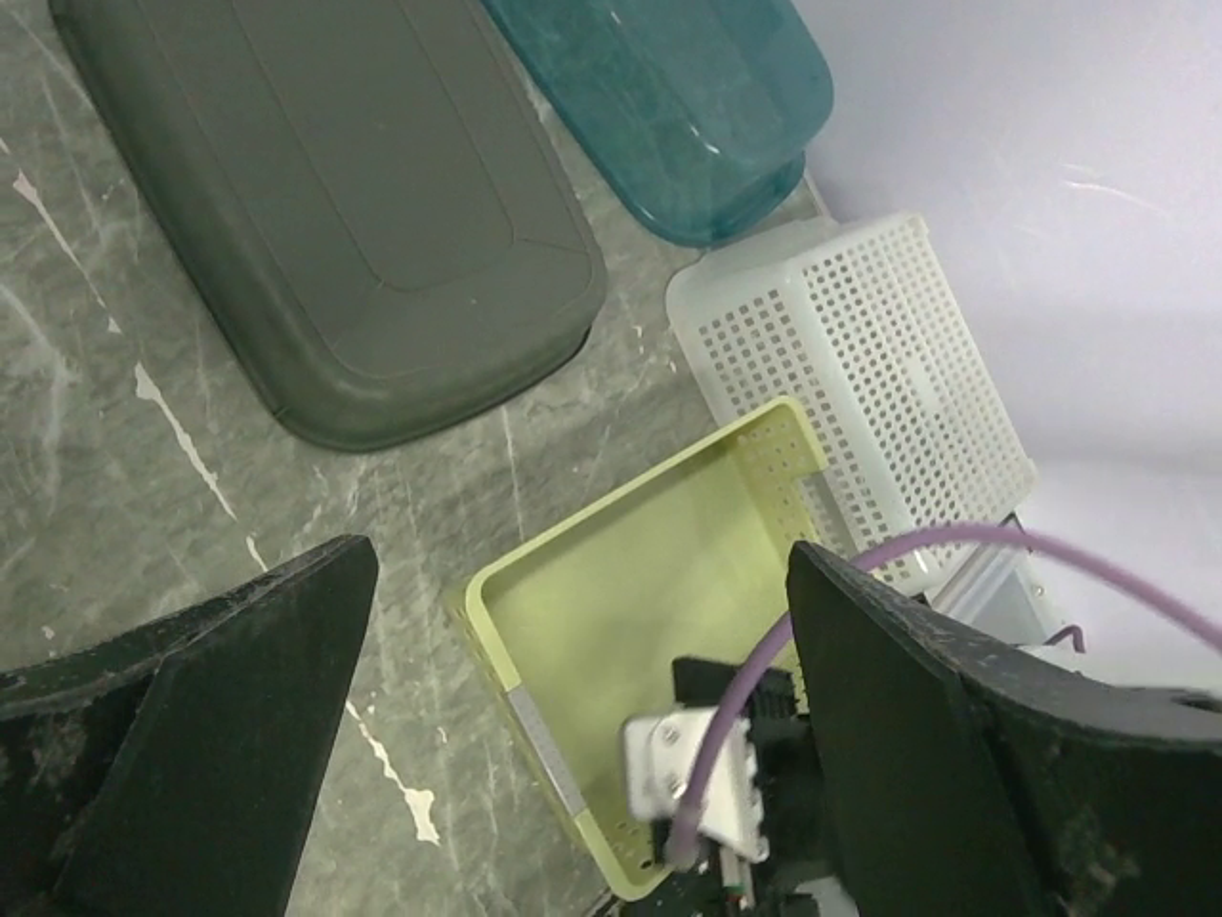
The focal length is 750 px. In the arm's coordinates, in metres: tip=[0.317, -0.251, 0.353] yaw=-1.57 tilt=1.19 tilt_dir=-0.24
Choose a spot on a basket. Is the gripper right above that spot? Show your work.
Basket: pixel (663, 572)
Going straight down, the gripper lands at: (314, 620)
Error right in the image ≈ 0.247 m
Error up in the image ≈ 0.044 m
Image right, in the arm's axes = (cos(yaw), sin(yaw)) = (cos(-1.57), sin(-1.57)) = (0.001, -1.000)
Image up, in the arm's axes = (-sin(yaw), cos(yaw)) = (1.000, 0.001)
Move = error right × image right + error up × image up = 0.247 × (0.001, -1.000) + 0.044 × (1.000, 0.001) = (0.044, -0.247) m
Target = tip + move = (0.317, -0.251) + (0.044, -0.247) = (0.361, -0.498) m
Distance to move = √(0.044² + (-0.247)²) = 0.251 m
Lined up (within 0.02 m)? 0.251 ≥ 0.02, so no
